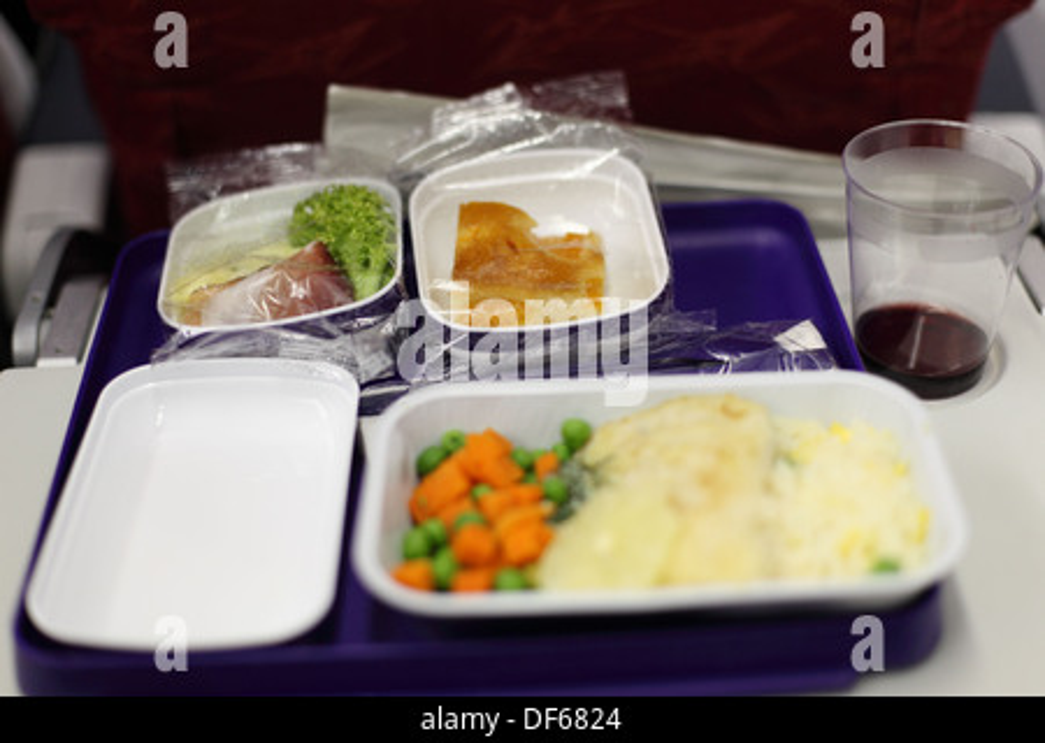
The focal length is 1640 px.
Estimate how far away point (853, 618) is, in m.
0.523
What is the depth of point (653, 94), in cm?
69.8
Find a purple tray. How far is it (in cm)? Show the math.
Location: (530, 648)
Opposite edges: (15, 621), (934, 593)
Size in pixels = sqrt((934 - 15)^2 + (621 - 593)^2) = 919 px
Physical size ≈ 29.8 cm
Depth = focal length * physical size / size in pixels = 1640 * 29.8 / 919 = 53.2 cm
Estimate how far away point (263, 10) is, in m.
0.665
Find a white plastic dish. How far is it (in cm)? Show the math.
Location: (595, 407)
Opposite edges: (363, 491), (953, 486)
Size in pixels = sqrt((953 - 363)^2 + (491 - 486)^2) = 590 px
Physical size ≈ 20.1 cm
Depth = focal length * physical size / size in pixels = 1640 * 20.1 / 590 = 55.9 cm
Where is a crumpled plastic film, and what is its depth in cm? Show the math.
Location: (519, 124)
Opposite edges: (395, 149), (625, 103)
Size in pixels = sqrt((625 - 395)^2 + (149 - 103)^2) = 235 px
Physical size ≈ 9.8 cm
Depth = focal length * physical size / size in pixels = 1640 * 9.8 / 235 = 68.4 cm
